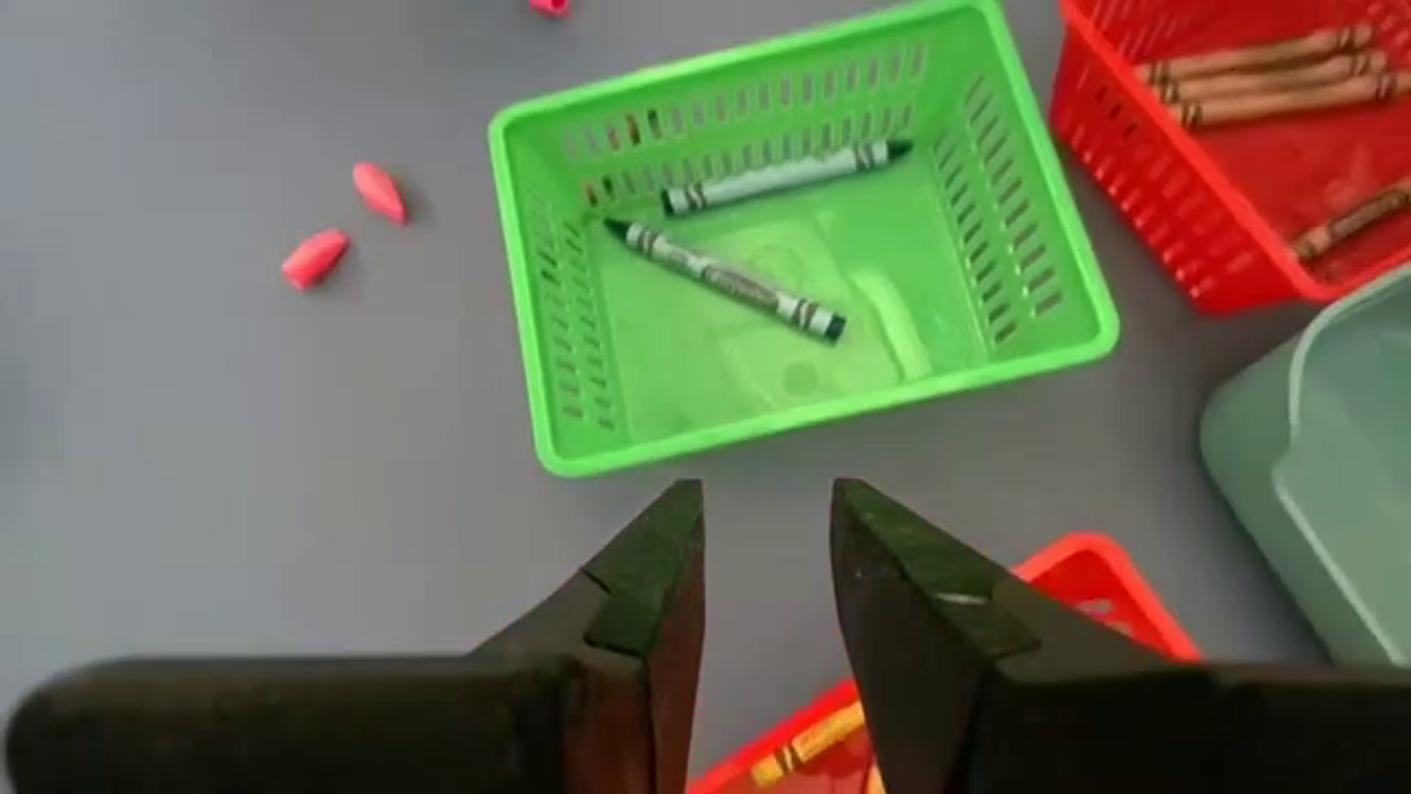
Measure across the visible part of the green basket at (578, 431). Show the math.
Physical size: about 15.2 cm
Edges: (514, 294), (1062, 168)
Size in the image = sqrt((1062 - 514)^2 + (294 - 168)^2) = 562 px
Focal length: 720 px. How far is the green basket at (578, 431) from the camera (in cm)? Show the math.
Depth = focal length * physical size / size in the image = 720 * 15.2 / 562 = 19.5 cm
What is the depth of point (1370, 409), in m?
0.220
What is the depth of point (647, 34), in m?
0.280
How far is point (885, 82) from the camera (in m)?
0.225
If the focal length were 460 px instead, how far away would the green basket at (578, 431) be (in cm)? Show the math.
Depth = focal length * physical size / size in the image = 460 * 15.2 / 562 = 12.4 cm
